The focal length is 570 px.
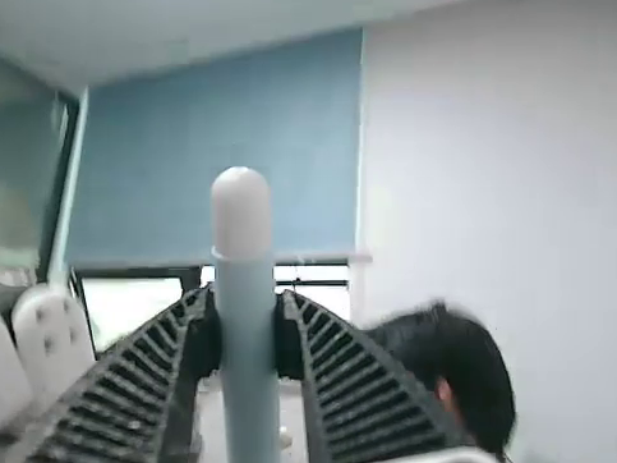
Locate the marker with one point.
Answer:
(242, 209)

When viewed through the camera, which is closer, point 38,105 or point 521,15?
point 521,15

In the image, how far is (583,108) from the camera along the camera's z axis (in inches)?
79.44

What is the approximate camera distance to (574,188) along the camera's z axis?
198.0 centimetres

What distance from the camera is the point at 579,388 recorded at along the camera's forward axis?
6.074 feet

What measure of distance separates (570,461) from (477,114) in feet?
4.023

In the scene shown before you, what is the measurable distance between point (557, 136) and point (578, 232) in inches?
13.88

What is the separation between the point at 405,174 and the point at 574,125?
62.5 centimetres

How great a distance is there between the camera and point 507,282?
2021 millimetres

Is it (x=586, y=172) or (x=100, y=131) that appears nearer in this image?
(x=586, y=172)

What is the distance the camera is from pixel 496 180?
2.116m

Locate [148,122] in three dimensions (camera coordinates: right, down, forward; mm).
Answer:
(-849, -581, 3033)

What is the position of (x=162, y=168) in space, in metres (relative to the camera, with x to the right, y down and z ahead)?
(-0.743, -0.323, 2.917)

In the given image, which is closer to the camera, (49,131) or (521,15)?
(521,15)

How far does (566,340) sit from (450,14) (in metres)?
1.348

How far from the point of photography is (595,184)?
1950mm

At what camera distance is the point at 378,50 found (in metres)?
2.476

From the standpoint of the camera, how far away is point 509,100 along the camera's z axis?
7.061 feet
